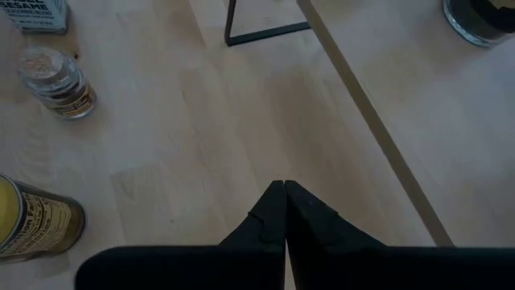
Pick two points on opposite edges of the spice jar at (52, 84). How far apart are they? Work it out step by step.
Real span ≈ 3.9 cm
Edge pixels: (38, 97), (76, 64)
Span in pixels = √((76 - 38)² + (97 - 64)²) = 50 px
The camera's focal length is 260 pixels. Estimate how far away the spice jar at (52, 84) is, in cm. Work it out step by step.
Distance = focal length × real span / span in pixels = 260 × 3.9 / 50 = 20.3 cm
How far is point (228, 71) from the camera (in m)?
0.306
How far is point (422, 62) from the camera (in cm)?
17.3
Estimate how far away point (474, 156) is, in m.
0.158
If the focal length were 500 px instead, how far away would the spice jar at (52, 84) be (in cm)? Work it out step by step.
Distance = focal length × real span / span in pixels = 500 × 3.9 / 50 = 39.0 cm
